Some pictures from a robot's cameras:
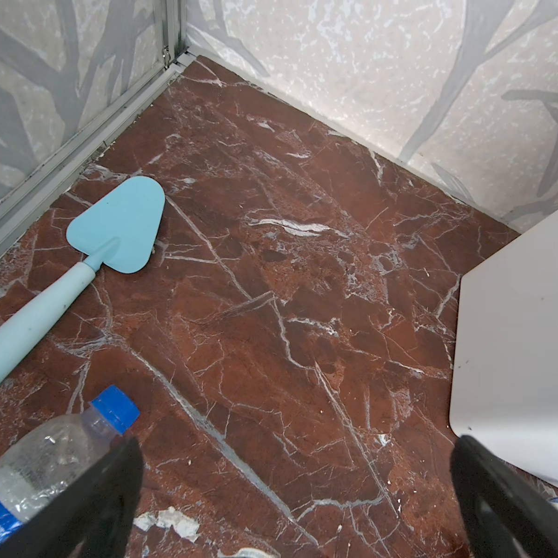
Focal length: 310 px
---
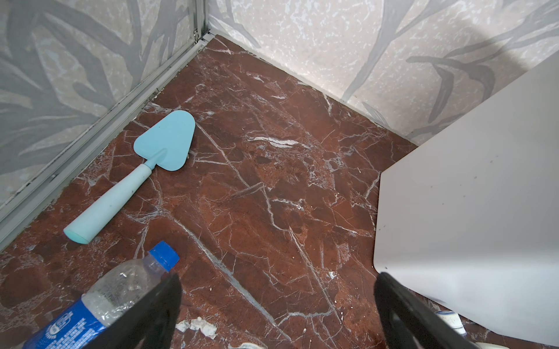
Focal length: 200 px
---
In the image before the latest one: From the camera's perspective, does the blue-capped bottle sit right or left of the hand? left
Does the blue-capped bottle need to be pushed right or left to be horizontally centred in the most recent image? right
